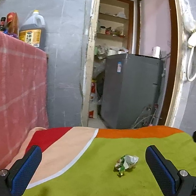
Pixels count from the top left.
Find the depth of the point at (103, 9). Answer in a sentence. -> I'd say 1752 mm.
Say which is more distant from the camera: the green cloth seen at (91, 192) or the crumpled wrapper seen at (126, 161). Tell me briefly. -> The crumpled wrapper, I'd say.
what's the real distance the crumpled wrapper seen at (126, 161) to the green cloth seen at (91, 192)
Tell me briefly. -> Just about 83 mm.
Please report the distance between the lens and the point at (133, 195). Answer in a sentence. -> The point at (133, 195) sits about 134 mm away.
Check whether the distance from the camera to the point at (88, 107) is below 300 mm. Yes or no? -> No.
